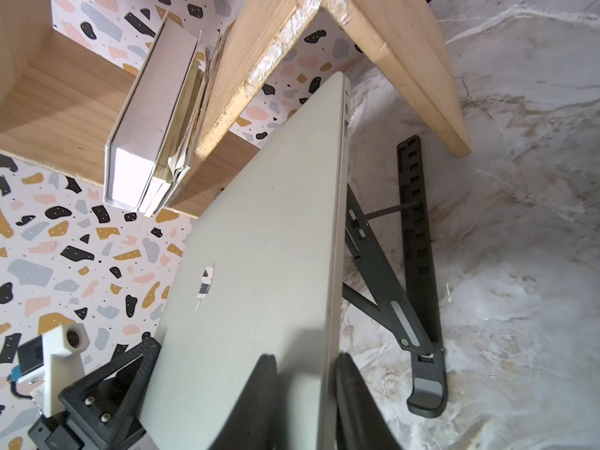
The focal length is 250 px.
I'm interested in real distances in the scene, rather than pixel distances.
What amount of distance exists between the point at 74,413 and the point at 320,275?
10.82 inches

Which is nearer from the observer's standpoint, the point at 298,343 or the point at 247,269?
the point at 298,343

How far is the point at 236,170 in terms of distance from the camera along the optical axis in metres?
0.51

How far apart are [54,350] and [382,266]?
324mm

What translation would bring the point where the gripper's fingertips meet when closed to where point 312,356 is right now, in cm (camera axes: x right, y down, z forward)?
(0.2, -0.9, -1.1)

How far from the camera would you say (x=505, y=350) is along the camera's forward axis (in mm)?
195

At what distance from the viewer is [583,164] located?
190mm

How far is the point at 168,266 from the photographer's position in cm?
70.9

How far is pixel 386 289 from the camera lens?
0.713ft

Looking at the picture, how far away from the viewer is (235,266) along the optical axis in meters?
0.17

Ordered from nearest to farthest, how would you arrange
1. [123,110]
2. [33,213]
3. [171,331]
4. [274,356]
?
[274,356] → [171,331] → [123,110] → [33,213]

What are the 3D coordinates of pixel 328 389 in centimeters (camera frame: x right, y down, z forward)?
(0.9, 4.6, 7.6)

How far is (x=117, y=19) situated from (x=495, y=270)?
0.74 metres

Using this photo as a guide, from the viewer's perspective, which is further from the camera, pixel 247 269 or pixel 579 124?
pixel 579 124

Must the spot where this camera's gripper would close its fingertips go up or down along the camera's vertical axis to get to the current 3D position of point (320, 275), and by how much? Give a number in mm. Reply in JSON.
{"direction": "up", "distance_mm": 32}

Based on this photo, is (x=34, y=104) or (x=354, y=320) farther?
(x=34, y=104)

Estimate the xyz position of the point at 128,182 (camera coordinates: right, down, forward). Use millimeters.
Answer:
(-211, -49, 316)

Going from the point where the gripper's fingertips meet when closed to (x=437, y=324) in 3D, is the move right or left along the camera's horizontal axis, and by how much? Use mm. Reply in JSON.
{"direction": "right", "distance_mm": 124}

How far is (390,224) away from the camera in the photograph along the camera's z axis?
0.30 m

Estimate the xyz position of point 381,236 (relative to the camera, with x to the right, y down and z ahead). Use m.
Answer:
(0.101, 0.013, 0.312)

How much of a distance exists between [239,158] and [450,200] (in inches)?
15.75

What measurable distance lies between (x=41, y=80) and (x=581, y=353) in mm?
646

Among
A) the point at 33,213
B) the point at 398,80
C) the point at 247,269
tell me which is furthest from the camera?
the point at 33,213

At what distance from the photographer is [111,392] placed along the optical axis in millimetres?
244

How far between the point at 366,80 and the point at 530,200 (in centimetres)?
31.6

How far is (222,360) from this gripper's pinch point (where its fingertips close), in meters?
0.06

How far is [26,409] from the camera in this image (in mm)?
531
